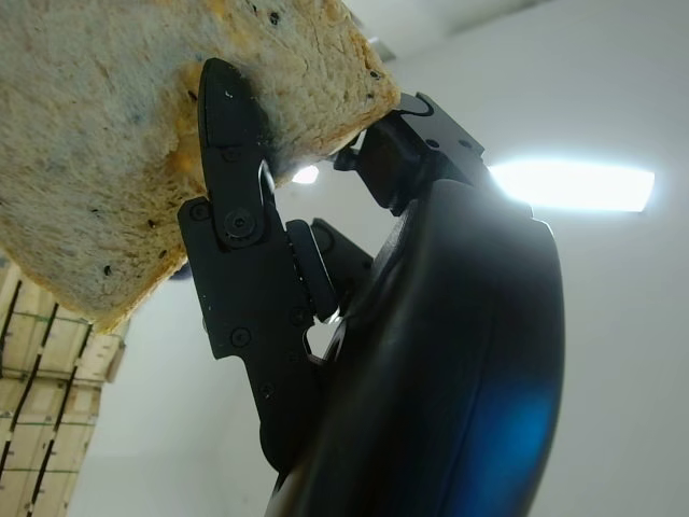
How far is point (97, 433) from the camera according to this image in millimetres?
2837

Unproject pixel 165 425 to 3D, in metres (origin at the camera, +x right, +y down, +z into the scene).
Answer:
(-1.655, 1.663, 3.137)

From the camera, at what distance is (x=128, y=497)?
2.803 m

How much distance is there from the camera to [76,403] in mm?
2730

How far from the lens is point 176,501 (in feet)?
9.523

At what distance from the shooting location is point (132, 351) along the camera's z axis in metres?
2.973

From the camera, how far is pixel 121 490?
9.258 ft

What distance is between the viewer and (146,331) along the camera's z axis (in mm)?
3027

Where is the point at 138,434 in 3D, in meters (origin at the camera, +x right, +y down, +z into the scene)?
(-1.848, 1.684, 3.014)

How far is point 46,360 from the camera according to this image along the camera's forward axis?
2656 mm

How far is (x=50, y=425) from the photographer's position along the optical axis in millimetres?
2591

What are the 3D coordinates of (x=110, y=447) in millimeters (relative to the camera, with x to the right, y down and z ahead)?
(-2034, 1740, 2889)
